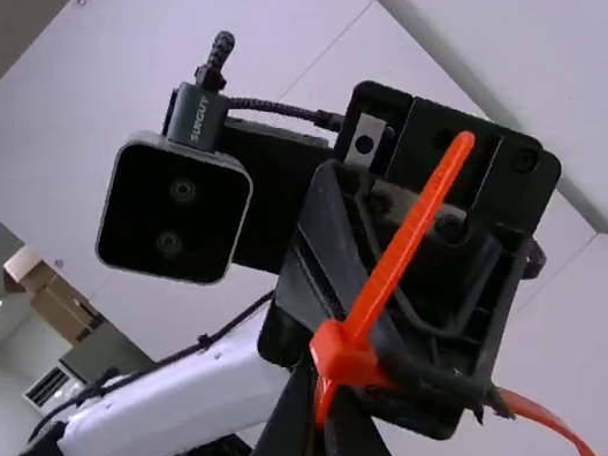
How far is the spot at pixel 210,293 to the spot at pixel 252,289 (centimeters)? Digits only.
8.0
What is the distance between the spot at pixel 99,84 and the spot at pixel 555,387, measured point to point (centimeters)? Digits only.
89.2
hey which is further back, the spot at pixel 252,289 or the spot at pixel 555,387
spot at pixel 252,289
